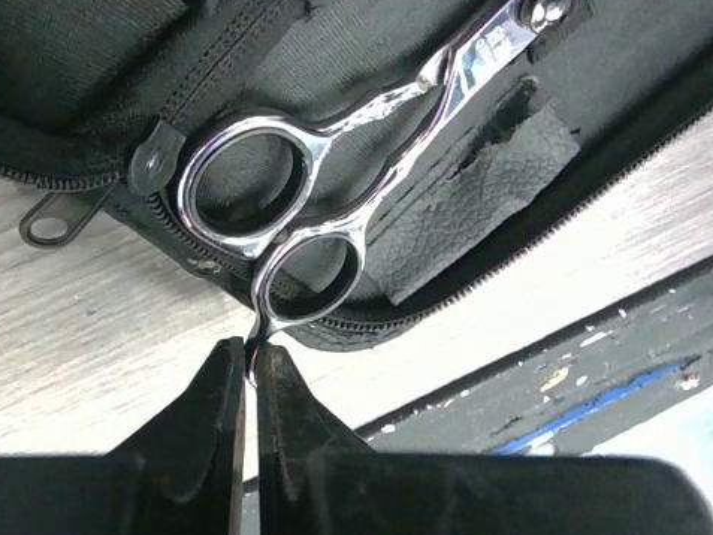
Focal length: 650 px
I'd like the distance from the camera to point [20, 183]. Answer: about 10.8cm
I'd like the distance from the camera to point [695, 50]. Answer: about 17.7cm
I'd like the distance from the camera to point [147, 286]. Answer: about 13.8cm
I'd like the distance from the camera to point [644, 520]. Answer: about 3.4cm
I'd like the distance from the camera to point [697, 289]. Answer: about 27.7cm
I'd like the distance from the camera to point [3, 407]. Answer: about 14.1cm
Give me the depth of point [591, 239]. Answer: about 21.5cm
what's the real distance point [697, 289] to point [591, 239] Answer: about 8.8cm
